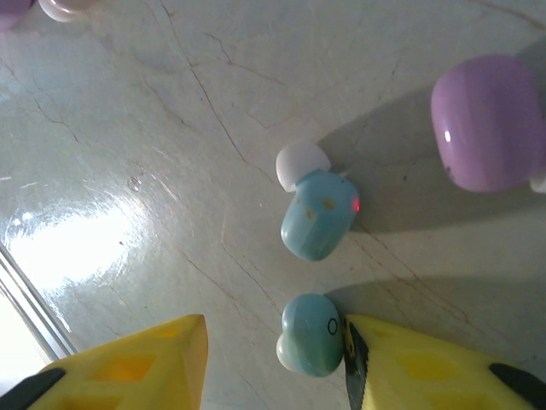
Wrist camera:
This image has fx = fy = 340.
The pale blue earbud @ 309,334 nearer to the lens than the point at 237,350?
Yep
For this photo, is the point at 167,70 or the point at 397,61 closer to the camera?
point at 397,61
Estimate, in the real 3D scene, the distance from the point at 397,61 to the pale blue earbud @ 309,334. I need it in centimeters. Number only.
7
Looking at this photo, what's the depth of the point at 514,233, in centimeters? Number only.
6
